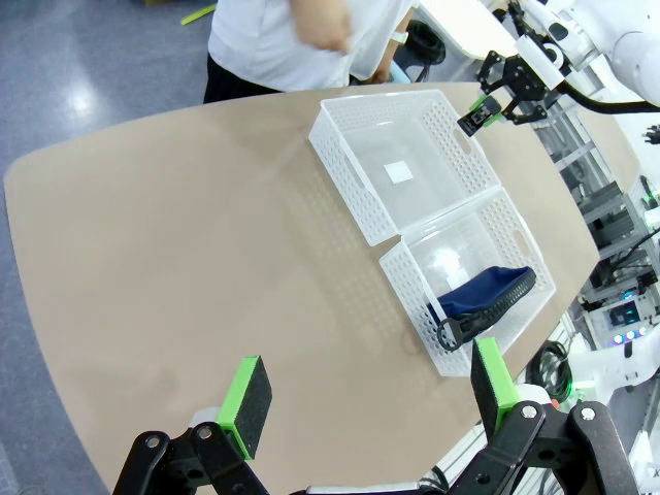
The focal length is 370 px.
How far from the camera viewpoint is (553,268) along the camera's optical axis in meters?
0.742

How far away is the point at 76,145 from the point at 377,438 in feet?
1.747

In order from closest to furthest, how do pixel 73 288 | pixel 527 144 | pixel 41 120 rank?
1. pixel 73 288
2. pixel 527 144
3. pixel 41 120

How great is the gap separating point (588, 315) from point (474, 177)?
244.8 centimetres

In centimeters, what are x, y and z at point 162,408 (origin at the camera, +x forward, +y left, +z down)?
(33.8, 17.5, 16.1)

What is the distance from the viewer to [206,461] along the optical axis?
8.4cm

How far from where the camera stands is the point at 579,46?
376 mm

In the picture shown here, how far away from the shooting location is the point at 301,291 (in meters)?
0.458

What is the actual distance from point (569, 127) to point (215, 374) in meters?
4.018

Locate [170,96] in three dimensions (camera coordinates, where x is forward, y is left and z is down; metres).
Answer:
(1.499, 0.733, -0.718)

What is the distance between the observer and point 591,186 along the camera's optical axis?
2879mm

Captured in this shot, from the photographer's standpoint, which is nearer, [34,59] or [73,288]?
[73,288]

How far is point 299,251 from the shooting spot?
1.563 feet

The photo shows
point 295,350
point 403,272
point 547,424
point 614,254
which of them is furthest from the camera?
point 614,254

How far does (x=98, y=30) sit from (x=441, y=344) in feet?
6.954

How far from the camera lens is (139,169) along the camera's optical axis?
415 millimetres

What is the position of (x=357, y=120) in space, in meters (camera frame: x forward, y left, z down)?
(0.574, -0.042, -0.214)

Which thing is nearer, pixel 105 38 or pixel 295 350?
pixel 295 350

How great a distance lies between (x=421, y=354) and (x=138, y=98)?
1585 mm

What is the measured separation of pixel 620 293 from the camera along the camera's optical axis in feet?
6.759

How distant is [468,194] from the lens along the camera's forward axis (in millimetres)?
664

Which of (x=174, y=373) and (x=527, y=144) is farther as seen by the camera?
(x=527, y=144)
